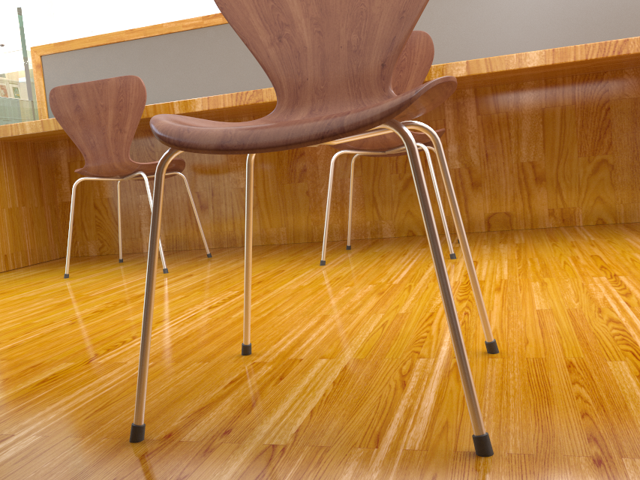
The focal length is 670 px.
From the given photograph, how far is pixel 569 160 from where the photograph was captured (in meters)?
2.52

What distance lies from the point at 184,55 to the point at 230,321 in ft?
6.06

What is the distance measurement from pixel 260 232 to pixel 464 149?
3.02 feet

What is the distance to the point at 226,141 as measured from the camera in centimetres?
74

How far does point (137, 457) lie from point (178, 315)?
2.62 feet

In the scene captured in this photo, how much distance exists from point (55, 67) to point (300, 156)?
51.4 inches

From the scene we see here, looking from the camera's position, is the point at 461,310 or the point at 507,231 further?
the point at 507,231

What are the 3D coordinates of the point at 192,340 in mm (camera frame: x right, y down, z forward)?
(-246, 194, 1281)

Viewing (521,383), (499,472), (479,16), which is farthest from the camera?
(479,16)

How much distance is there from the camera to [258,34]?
1.04 meters

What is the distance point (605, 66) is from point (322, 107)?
1619 mm

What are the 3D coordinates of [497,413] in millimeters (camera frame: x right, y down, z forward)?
(209, 204, 796)

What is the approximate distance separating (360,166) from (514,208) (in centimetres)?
63

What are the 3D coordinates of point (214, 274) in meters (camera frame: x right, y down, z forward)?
(-0.34, 0.11, 2.15)

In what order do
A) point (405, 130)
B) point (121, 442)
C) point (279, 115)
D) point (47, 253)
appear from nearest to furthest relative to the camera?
point (405, 130)
point (121, 442)
point (279, 115)
point (47, 253)

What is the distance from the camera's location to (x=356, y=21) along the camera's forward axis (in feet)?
3.30

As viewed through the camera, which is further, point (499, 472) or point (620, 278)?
point (620, 278)

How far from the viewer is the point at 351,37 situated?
39.6 inches

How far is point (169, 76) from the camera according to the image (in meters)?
2.96

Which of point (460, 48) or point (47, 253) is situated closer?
point (460, 48)

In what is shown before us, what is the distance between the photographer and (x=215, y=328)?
137cm

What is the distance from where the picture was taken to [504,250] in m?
2.08

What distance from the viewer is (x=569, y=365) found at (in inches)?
37.3
